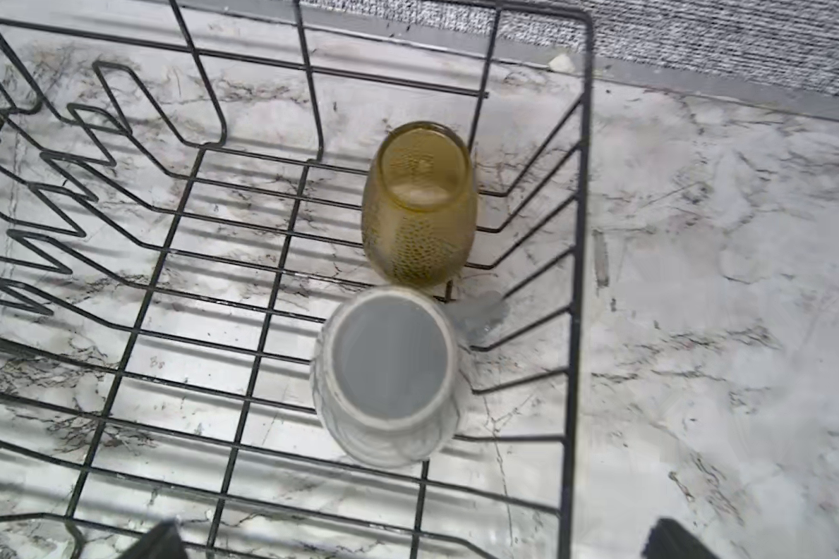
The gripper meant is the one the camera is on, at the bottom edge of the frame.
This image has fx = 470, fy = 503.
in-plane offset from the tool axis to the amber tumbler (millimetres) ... right by 7 / up by 25
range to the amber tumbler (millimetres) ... 236
